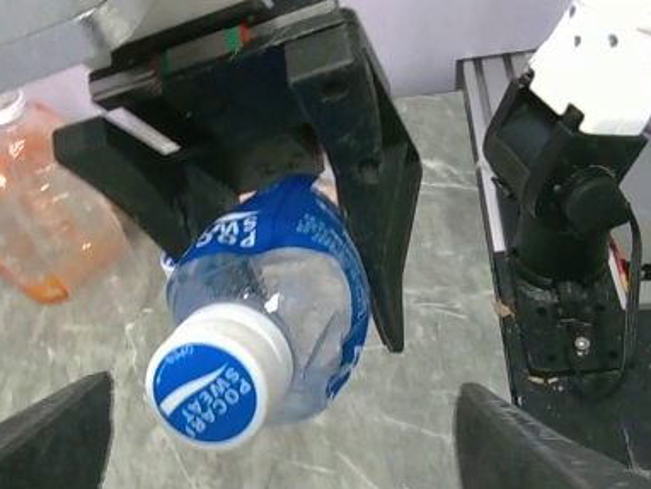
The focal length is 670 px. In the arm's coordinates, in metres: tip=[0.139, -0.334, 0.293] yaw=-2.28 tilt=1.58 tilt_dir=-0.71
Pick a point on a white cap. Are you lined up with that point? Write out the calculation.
White cap: pixel (218, 373)
Where the gripper would land if it went straight down: (283, 396)
Offset right in the image ≈ -0.013 m
Offset up in the image ≈ 0.002 m
Image right, in the arm's axes = (cos(yaw), sin(yaw)) = (cos(-2.28), sin(-2.28)) = (-0.651, -0.759)
Image up, in the arm's axes = (-sin(yaw), cos(yaw)) = (0.759, -0.651)
Move = offset right · image right + offset up · image up = -0.013 · (-0.651, -0.759) + 0.002 · (0.759, -0.651) = (0.010, 0.009) m
New position = tip + move = (0.139, -0.334) + (0.010, 0.009) = (0.149, -0.325) m
Distance to move = √(0.010² + 0.009²) = 0.013 m
Lined up (within 0.02 m)? 0.013 < 0.02, so yes
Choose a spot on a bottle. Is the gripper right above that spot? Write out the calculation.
Bottle: pixel (268, 295)
Where the gripper would land if it went straight down: (283, 396)
Offset right in the image ≈ -0.008 m
Offset up in the image ≈ 0.038 m
Image right, in the arm's axes = (cos(yaw), sin(yaw)) = (cos(-2.28), sin(-2.28)) = (-0.651, -0.759)
Image up, in the arm's axes = (-sin(yaw), cos(yaw)) = (0.759, -0.651)
Move = offset right · image right + offset up · image up = -0.008 · (-0.651, -0.759) + 0.038 · (0.759, -0.651) = (0.034, -0.019) m
New position = tip + move = (0.139, -0.334) + (0.034, -0.019) = (0.173, -0.353) m
Distance to move = √(0.034² + (-0.019)²) = 0.039 m
Lined up (within 0.02 m)? 0.039 ≥ 0.02, so no
